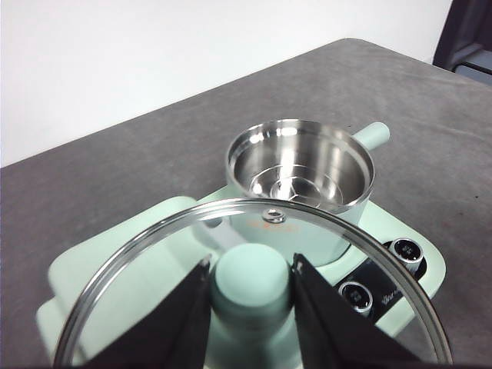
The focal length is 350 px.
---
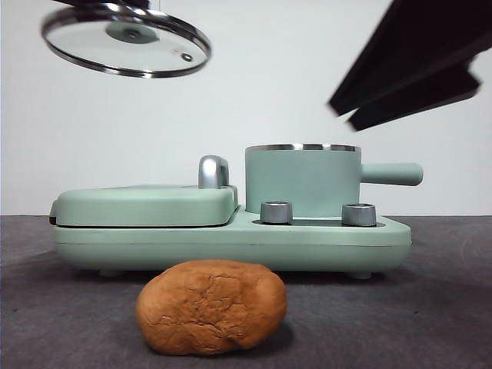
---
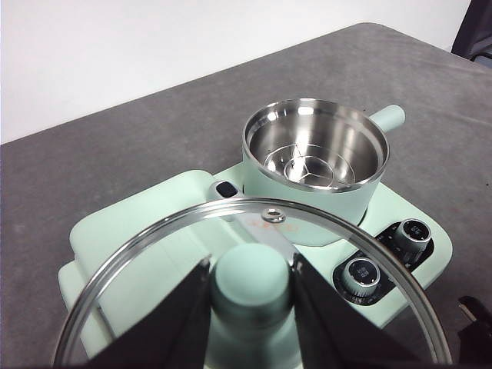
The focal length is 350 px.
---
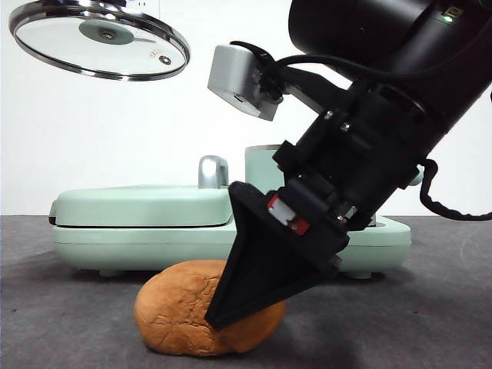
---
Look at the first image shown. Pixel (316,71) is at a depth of 83.4 cm.
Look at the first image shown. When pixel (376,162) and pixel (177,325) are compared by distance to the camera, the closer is pixel (177,325).
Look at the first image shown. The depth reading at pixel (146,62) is 64.1 cm.
